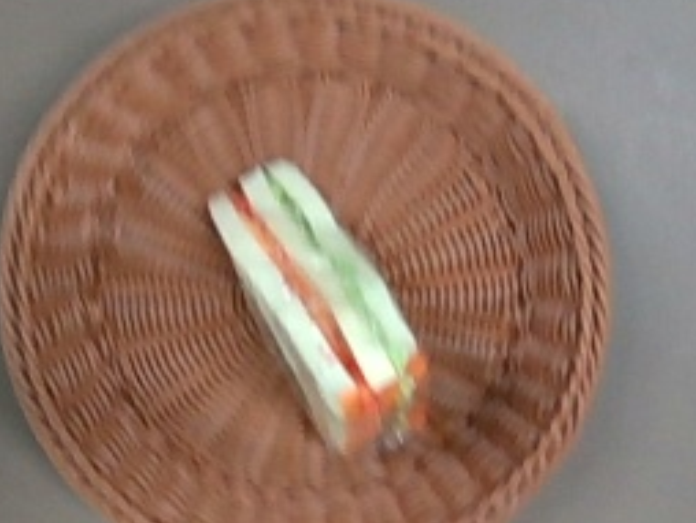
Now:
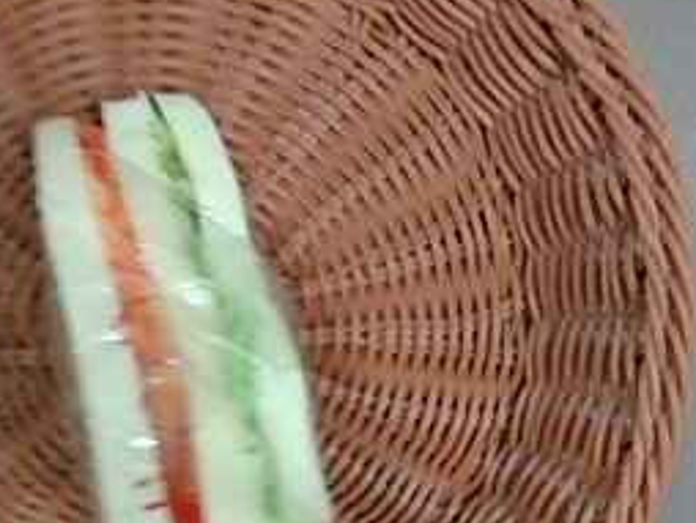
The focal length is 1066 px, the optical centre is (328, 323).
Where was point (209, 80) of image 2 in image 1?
[291, 145]
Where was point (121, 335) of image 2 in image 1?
[289, 291]
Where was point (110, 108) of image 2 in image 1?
[244, 180]
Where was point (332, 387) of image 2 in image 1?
[411, 294]
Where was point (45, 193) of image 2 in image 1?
[225, 237]
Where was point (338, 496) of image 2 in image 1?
[435, 357]
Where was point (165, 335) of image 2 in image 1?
[310, 285]
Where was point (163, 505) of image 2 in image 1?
[333, 359]
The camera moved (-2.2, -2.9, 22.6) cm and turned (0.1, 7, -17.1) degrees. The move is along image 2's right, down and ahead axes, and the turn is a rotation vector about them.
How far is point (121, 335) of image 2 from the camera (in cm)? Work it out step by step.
Same point in image 1: (289, 291)
Lens distortion: small
With the camera's turn undone = (289, 291) rotated by (-0.1, -7, 17.1) degrees = (170, 263)
Parallax in y = 263 - 335 = -72 px
Pixels from centre = 263 - 323 = -60 px
Depth = (focal length * move down - pixels from centre * move ahead) / parallax = (1066 * (-2.9) - (-60) * 22.6) / (-72) = (-3091.4 - (-1356)) / (-72) = -1735.4 / (-72) = 24.1 cm
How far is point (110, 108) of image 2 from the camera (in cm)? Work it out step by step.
Same point in image 1: (244, 180)
Lens distortion: small
With the camera's turn undone = (244, 180) rotated by (-0.1, -7, 17.1) degrees = (160, 142)
Parallax in x = 160 - 110 = 50 px
Pixels from centre = 160 - 328 = -168 px
Depth = (focal length * move right - pixels from centre * move ahead) / parallax = (1066 * (-2.2) - (-168) * 22.6) / 50 = (-2345.2 - (-3796.8)) / 50 = 1451.6 / 50 = 29.0 cm
